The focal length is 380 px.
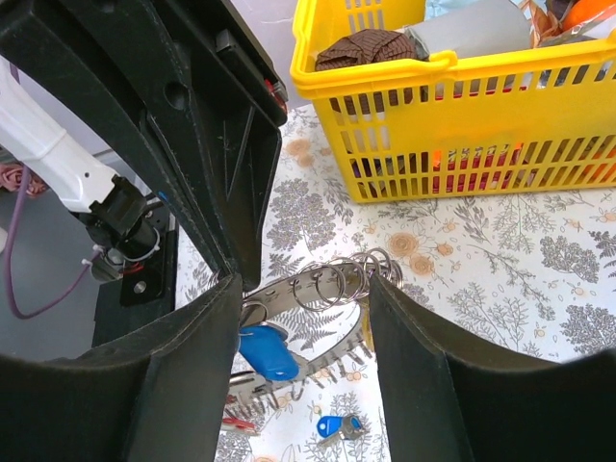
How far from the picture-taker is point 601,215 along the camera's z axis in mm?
481

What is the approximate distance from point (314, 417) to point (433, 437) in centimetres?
38.3

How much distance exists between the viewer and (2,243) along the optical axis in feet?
2.297

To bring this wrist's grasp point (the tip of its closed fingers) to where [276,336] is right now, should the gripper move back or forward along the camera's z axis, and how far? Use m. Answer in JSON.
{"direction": "forward", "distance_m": 0.026}

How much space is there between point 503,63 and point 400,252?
0.843 ft

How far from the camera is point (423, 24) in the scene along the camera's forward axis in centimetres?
43.7

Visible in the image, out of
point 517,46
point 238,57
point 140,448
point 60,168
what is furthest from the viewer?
point 60,168

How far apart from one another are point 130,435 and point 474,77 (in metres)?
0.392

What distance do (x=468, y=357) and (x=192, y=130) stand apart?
4.48 inches

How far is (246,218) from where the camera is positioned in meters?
0.165

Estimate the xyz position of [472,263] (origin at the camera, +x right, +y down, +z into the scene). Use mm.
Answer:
(210, 36, 483)

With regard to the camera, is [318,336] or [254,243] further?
[318,336]

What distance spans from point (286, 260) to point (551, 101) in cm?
36.9

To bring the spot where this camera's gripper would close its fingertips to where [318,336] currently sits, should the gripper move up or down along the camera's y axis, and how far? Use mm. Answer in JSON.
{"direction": "down", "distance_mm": 107}

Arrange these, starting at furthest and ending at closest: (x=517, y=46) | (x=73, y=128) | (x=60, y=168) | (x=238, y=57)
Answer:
(x=73, y=128) → (x=60, y=168) → (x=517, y=46) → (x=238, y=57)

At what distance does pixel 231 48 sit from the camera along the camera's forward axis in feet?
0.493

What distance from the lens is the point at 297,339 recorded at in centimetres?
47.6

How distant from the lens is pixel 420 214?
21.39 inches

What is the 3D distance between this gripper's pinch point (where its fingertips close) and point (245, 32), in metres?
0.108

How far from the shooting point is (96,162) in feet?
1.617

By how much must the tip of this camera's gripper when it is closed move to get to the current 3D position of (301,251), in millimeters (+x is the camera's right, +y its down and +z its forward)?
(-8, 5, 403)

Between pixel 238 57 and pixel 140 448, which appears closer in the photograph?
pixel 140 448

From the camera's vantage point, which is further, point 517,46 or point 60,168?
point 60,168

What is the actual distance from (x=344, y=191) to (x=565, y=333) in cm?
34.4

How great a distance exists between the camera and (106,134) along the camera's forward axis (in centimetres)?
14.1

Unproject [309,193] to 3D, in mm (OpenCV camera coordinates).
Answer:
(2, -67, 613)

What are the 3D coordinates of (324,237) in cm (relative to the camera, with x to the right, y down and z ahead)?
(2.4, 0.3, 55.8)
